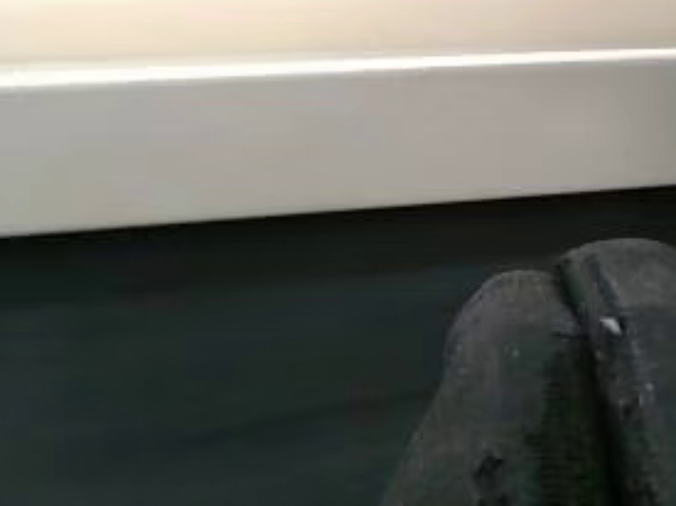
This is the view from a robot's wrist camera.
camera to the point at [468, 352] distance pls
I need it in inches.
3 in, roughly.

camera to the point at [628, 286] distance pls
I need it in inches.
3 in, roughly.

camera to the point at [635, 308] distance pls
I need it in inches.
3 in, roughly.

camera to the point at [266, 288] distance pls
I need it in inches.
7 in, roughly.

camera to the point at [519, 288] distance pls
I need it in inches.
3 in, roughly.

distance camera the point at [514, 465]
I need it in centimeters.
Looks like 6 cm.

